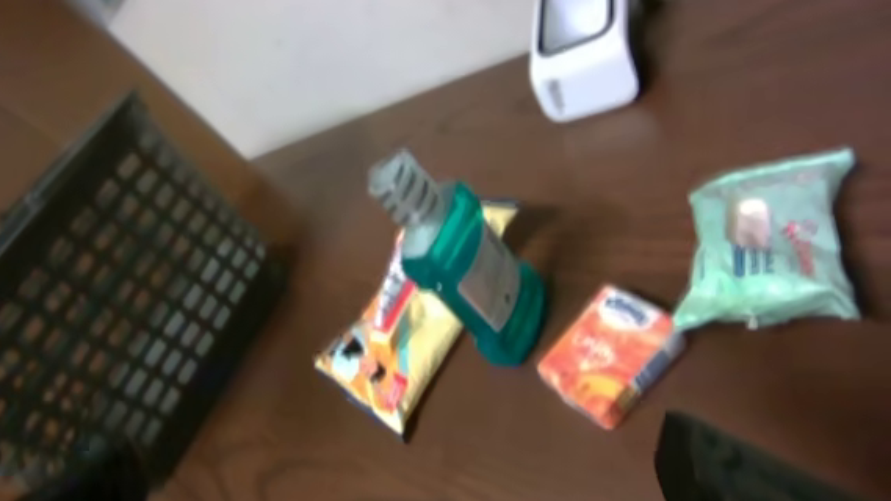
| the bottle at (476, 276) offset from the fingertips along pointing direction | 22 centimetres |
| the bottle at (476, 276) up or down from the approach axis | Down |
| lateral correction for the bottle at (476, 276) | Right |
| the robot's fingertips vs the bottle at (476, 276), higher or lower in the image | Lower |
